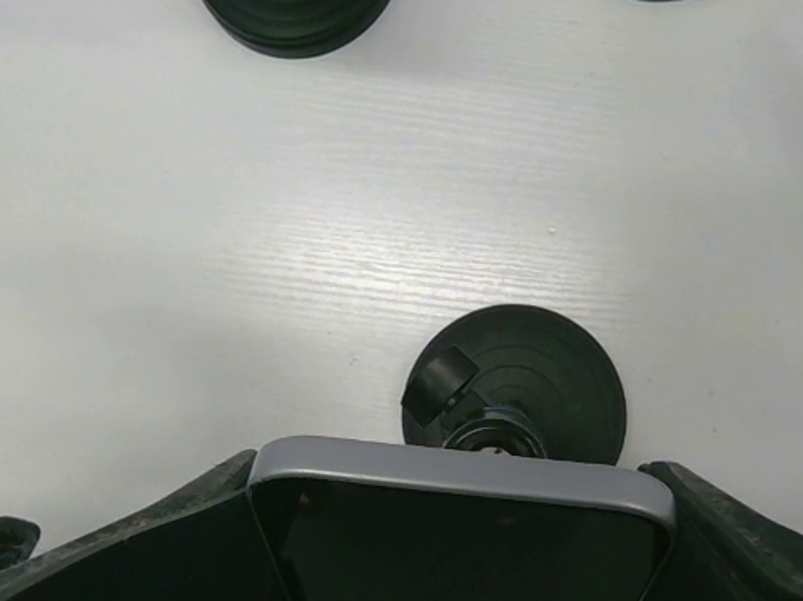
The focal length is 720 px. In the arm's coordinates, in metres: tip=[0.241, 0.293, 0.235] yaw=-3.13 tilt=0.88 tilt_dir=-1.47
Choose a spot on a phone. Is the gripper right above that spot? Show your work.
Phone: at (469, 563)
Going straight down, the gripper lands at: (459, 473)
Offset right in the image ≈ 0.005 m
Offset up in the image ≈ -0.012 m
Image right, in the arm's axes = (cos(yaw), sin(yaw)) = (cos(-3.13), sin(-3.13)) = (-1.000, -0.012)
Image up, in the arm's axes = (-sin(yaw), cos(yaw)) = (0.012, -1.000)
Move = offset right × image right + offset up × image up = 0.005 × (-1.000, -0.012) + (-0.012) × (0.012, -1.000) = (-0.005, 0.012) m
Target = tip + move = (0.241, 0.293) + (-0.005, 0.012) = (0.236, 0.305) m
Distance to move = √((-0.005)² + 0.012²) = 0.013 m
Lined up (within 0.02 m)? 0.013 < 0.02, so yes
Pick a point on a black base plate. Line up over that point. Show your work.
Black base plate: at (548, 376)
Going straight down, the gripper lands at: (459, 473)
Offset right in the image ≈ 0.018 m
Offset up in the image ≈ 0.024 m
Image right, in the arm's axes = (cos(yaw), sin(yaw)) = (cos(-3.13), sin(-3.13)) = (-1.000, -0.012)
Image up, in the arm's axes = (-sin(yaw), cos(yaw)) = (0.012, -1.000)
Move = offset right × image right + offset up × image up = 0.018 × (-1.000, -0.012) + 0.024 × (0.012, -1.000) = (-0.018, -0.024) m
Target = tip + move = (0.241, 0.293) + (-0.018, -0.024) = (0.223, 0.269) m
Distance to move = √((-0.018)² + (-0.024)²) = 0.030 m
Lined up before the move (within 0.02 m)? 0.030 ≥ 0.02, so no
